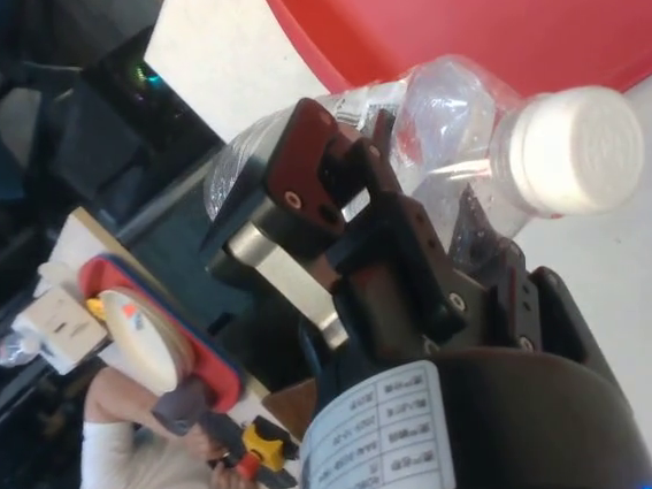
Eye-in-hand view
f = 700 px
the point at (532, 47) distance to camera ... 0.5 meters
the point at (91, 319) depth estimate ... 1.4 meters
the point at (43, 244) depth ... 2.7 meters
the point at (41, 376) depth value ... 4.0 meters
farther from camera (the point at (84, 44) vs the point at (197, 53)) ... the point at (84, 44)
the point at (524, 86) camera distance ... 0.5 meters
